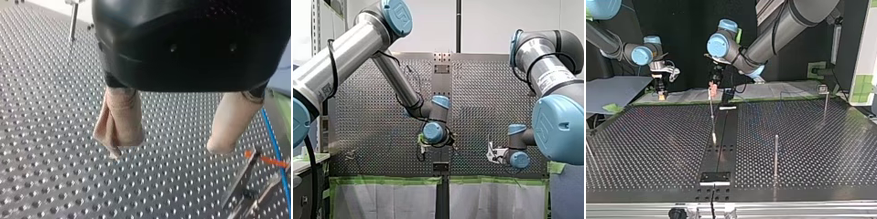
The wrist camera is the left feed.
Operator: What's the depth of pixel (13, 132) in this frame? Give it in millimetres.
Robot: about 390 millimetres
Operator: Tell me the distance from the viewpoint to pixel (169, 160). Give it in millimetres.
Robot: about 427 millimetres
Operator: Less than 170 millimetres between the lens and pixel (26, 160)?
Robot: no
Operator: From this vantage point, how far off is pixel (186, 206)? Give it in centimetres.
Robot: about 35.5 centimetres
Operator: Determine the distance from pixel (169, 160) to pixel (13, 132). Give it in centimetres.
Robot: about 22.6 centimetres
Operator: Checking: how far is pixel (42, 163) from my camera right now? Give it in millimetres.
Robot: about 359 millimetres
